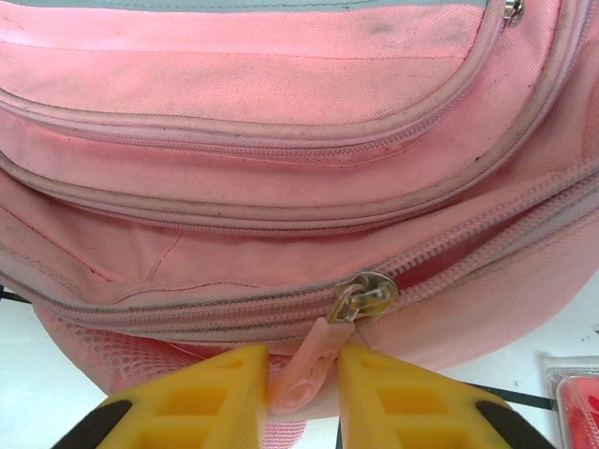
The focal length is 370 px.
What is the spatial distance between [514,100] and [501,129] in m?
0.011

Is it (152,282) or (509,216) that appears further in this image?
(152,282)

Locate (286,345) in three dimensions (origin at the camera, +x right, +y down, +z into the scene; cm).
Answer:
(-0.3, 3.3, 10.4)

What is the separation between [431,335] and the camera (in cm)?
10.1

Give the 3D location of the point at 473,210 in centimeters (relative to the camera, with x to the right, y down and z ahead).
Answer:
(4.7, -0.4, 9.8)

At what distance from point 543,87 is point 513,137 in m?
0.019

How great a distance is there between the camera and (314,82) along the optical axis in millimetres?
126

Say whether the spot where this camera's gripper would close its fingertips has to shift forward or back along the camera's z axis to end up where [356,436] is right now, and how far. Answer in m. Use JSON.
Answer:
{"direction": "back", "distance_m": 0.026}

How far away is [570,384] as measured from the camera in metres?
0.133

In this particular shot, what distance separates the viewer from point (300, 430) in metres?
0.145

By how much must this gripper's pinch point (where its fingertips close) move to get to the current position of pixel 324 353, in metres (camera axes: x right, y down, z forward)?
(0.005, -0.003, -0.004)

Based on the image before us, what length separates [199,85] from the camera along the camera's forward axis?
0.440 feet

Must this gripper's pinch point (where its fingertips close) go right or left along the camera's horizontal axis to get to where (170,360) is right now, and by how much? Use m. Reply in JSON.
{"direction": "left", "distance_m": 0.041}

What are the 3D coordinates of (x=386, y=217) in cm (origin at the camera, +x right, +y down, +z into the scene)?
(2.9, -0.3, 12.0)

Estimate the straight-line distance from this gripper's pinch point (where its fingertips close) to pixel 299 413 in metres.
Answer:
0.017

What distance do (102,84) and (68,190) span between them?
0.044 meters

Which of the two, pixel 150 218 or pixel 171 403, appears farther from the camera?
pixel 150 218

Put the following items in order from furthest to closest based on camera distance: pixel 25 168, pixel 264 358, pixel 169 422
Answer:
1. pixel 25 168
2. pixel 264 358
3. pixel 169 422

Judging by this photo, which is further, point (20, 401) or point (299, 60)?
point (20, 401)

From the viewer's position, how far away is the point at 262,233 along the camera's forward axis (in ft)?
0.428

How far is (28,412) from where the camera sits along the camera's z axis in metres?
0.187

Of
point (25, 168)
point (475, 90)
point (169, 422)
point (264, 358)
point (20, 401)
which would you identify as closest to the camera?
point (169, 422)

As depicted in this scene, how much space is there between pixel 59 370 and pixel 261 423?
15.6cm

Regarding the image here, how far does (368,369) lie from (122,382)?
78 mm

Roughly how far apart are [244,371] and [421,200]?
76mm

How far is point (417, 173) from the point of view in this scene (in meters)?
0.121

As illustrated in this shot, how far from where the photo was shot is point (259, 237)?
0.133m
